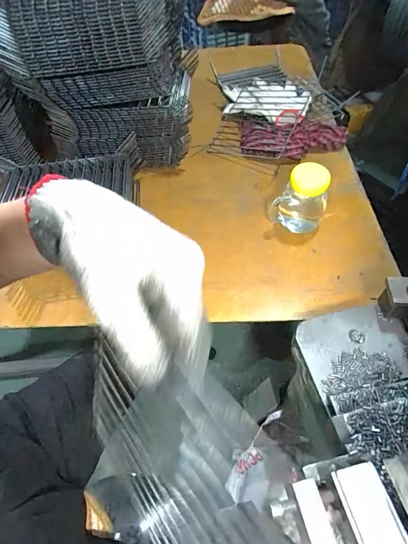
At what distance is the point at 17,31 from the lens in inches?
21.54

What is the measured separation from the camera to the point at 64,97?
0.643m

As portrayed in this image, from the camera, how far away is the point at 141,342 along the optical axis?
16.8cm

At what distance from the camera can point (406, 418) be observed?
0.326m

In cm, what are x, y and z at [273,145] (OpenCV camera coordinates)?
(15.5, -28.2, 71.5)

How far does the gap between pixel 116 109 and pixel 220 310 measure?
466 mm

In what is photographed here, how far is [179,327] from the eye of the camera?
16.2 cm

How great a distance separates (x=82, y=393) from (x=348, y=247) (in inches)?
20.00

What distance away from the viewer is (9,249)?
0.225 m

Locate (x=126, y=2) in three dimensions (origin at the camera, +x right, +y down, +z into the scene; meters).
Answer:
(-0.129, -0.451, 0.535)

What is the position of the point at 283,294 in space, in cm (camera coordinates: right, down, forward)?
(13.4, 3.7, 53.8)

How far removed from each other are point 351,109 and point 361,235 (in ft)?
5.644

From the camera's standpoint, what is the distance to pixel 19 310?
1.803 feet

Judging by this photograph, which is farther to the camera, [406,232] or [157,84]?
[406,232]

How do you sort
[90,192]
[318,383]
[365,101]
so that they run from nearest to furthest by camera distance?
[90,192], [318,383], [365,101]

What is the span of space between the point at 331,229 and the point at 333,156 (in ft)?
0.724

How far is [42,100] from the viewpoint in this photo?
64.0 centimetres

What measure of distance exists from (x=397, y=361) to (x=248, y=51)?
3.649 ft

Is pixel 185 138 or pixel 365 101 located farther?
pixel 365 101

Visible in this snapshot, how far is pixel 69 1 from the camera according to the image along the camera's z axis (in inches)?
20.97

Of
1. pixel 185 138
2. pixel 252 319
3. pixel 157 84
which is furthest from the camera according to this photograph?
pixel 185 138

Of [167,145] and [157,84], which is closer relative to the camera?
[157,84]

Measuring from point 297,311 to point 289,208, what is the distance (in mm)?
208
